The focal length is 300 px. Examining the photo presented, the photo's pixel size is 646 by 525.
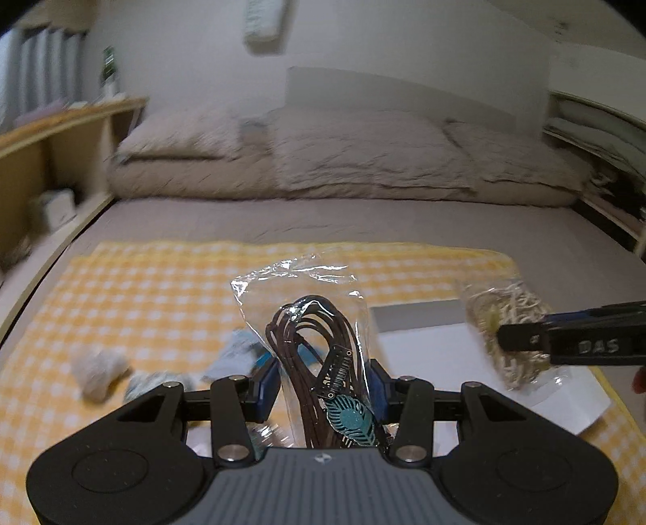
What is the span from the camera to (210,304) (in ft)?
1.522

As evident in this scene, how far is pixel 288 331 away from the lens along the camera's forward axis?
0.514 ft

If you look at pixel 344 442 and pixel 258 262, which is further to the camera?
pixel 258 262

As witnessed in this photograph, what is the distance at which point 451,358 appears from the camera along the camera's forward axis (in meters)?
0.410

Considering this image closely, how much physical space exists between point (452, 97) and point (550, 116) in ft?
2.271

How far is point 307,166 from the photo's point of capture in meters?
0.830

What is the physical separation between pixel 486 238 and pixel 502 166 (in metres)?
0.484

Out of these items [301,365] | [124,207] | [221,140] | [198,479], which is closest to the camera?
[198,479]

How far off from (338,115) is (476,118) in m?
0.758

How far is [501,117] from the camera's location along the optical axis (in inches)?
45.29

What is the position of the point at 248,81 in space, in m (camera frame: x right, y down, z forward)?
(-0.289, -0.832, 0.933)

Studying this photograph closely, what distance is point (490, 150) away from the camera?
991 millimetres

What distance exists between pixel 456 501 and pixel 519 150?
1469 mm

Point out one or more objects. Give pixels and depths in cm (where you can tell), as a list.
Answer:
- blue packets (258, 357)
- white wad (96, 370): 27.4 cm
- corded bag (318, 363): 14.8 cm

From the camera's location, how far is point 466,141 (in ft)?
3.465

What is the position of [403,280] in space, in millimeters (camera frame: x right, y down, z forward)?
(155, -27, 560)

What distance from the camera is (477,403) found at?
80mm

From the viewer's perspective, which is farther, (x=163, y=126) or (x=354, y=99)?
(x=354, y=99)
